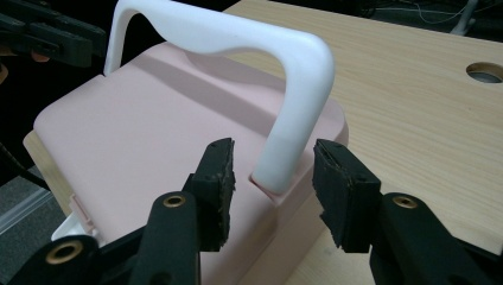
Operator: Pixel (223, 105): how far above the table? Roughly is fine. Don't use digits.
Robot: Fifteen centimetres
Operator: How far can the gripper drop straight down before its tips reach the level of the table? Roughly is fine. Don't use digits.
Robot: Seventeen centimetres
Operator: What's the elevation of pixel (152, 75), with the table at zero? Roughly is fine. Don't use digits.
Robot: Fifteen centimetres
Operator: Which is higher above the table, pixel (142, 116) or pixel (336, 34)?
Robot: Pixel (142, 116)
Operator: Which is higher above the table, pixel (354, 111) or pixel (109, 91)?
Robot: Pixel (109, 91)
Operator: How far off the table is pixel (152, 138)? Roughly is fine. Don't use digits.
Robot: Fifteen centimetres
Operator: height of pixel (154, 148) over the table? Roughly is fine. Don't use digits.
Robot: Fifteen centimetres
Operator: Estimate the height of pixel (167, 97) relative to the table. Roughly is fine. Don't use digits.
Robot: Fifteen centimetres
